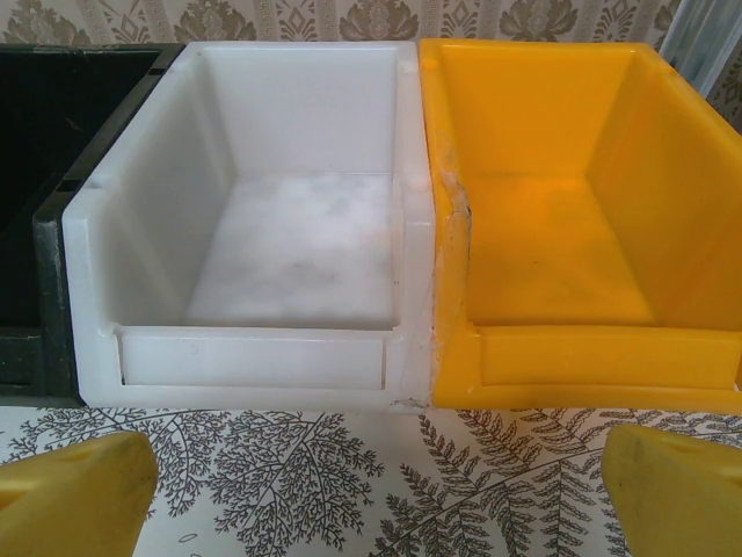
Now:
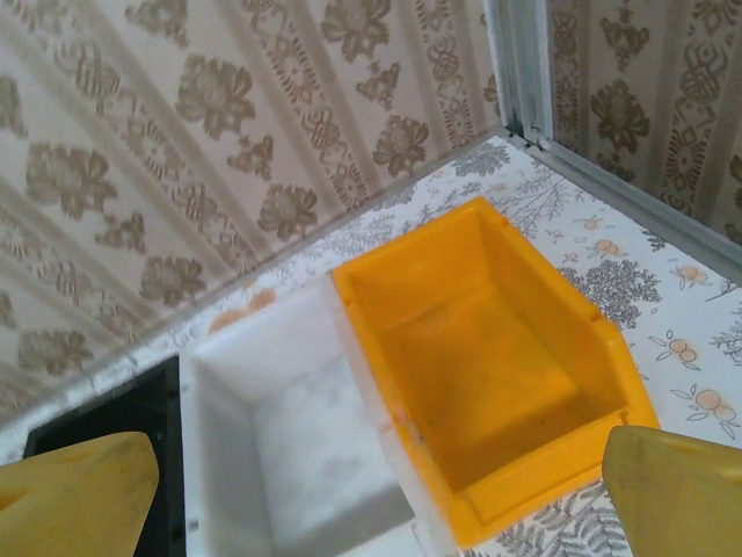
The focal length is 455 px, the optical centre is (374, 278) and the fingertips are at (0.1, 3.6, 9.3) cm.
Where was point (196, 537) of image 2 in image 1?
[92, 195]
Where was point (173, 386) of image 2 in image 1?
[161, 65]
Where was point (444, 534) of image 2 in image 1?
[425, 366]
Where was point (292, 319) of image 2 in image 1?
[343, 76]
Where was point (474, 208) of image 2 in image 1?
[634, 51]
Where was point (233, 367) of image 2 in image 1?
[241, 101]
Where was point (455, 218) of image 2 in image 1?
[602, 53]
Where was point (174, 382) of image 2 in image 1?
[165, 62]
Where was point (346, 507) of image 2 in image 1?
[295, 314]
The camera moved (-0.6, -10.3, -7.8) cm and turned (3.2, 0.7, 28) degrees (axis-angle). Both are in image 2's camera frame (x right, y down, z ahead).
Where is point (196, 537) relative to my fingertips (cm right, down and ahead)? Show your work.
In image 1: (92, 195)
Lens distortion: small
Without the rotation = (92, 195) rotated by (-3.2, -0.7, -28) degrees = (85, 363)
Disparity in y = 363 − 537 = -174 px
Pixels from centre = 363 − 278 = 85 px
Depth = (focal length × move down − pixels from centre × move ahead) / disparity = (455 × (-10.3) − 85 × (-7.8)) / (-174) = (-4686.5 − (-663)) / (-174) = -4023.5 / (-174) = 23.1 cm
Right of the camera ≈ -9.2 cm
Down from the camera ≈ 13.3 cm
Offset = (right, down, depth) − fingertips = (-9.2, 13.3, 23.1) − (0.1, 3.6, 9.3) = (-9.3, 9.7, 13.8) cm
If I closed now, would that point be between the fingertips? no
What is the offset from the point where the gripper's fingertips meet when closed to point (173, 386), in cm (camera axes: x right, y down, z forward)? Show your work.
In image 1: (161, 65)
Lens distortion: small
Without the rotation = (161, 65) rotated by (-3.2, -0.7, -28) degrees = (90, 216)
Disparity in y = 216 − 386 = -170 px
Pixels from centre = 216 − 278 = -62 px
Depth = (focal length × move down − pixels from centre × move ahead) / disparity = (455 × (-10.3) − (-62) × (-7.8)) / (-170) = (-4686.5 − 483.6) / (-170) = -5170.1 / (-170) = 30.4 cm
Right of the camera ≈ -13.6 cm
Down from the camera ≈ 7.3 cm
Offset = (right, down, depth) − fingertips = (-13.6, 7.3, 30.4) − (0.1, 3.6, 9.3) = (-13.7, 3.7, 21.1) cm
If I closed now, would that point be between the fingertips? no
